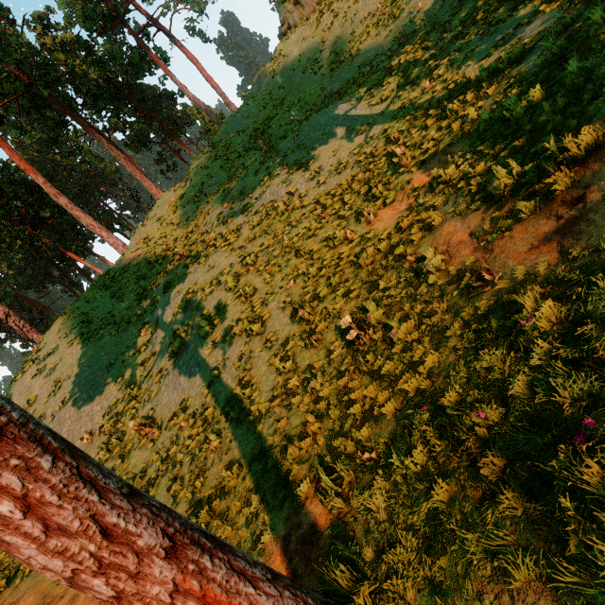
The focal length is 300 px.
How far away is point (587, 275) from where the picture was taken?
3.04 m

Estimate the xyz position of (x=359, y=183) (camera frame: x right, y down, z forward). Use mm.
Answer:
(2211, -4587, 11695)

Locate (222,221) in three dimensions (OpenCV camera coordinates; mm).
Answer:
(-4477, -4530, 16953)

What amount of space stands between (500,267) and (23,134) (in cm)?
4150

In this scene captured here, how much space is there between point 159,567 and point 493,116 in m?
10.0

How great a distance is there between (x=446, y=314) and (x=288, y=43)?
3050 cm

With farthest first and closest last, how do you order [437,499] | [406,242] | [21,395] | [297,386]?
[21,395] → [406,242] → [297,386] → [437,499]

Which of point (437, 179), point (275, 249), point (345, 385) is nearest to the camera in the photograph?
point (345, 385)

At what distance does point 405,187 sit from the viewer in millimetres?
9477

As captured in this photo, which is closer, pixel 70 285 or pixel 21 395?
pixel 21 395

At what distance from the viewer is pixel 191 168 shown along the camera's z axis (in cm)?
2641

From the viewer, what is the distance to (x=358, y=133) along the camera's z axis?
1366 cm

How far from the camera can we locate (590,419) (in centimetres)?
218

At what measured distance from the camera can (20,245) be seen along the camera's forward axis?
3016cm

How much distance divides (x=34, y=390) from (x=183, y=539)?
18223 mm

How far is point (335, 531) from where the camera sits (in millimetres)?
3883

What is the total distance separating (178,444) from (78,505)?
7276 millimetres

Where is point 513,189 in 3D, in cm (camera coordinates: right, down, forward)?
(359, -192, 514)

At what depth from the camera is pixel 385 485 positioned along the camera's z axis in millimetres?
3818

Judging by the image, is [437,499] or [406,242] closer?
[437,499]

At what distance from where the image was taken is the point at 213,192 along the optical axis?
851 inches

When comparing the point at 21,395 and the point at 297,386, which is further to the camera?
the point at 21,395

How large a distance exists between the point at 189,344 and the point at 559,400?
33.5 feet
